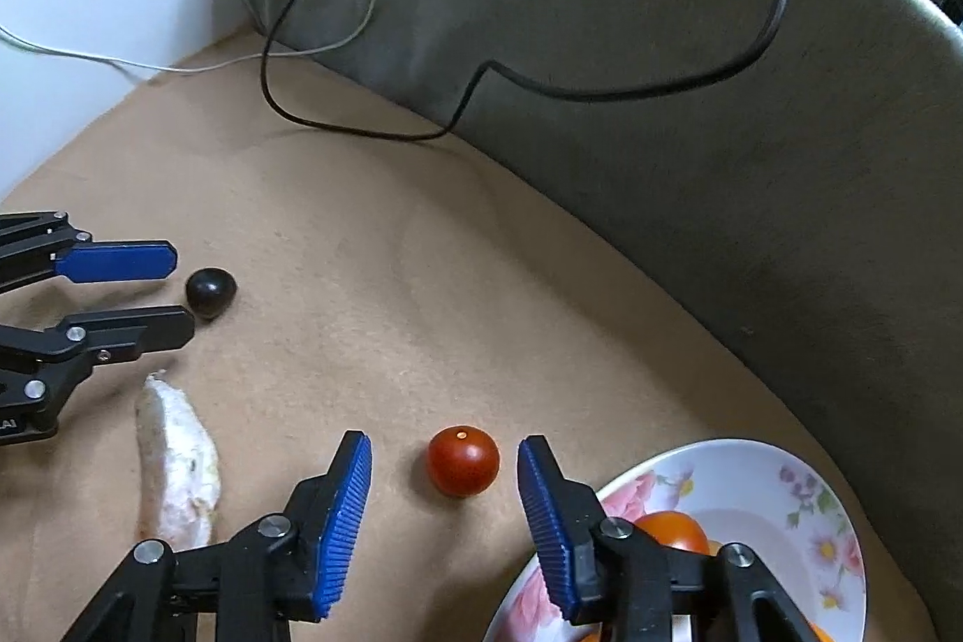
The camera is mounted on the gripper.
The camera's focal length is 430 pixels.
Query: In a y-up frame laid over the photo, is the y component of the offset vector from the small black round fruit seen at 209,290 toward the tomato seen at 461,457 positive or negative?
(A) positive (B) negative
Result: B
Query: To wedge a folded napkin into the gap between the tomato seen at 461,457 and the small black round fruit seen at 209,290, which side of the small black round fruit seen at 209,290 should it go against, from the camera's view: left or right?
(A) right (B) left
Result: A
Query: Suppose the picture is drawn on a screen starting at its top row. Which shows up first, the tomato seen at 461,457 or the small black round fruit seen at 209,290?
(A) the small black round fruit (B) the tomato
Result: A
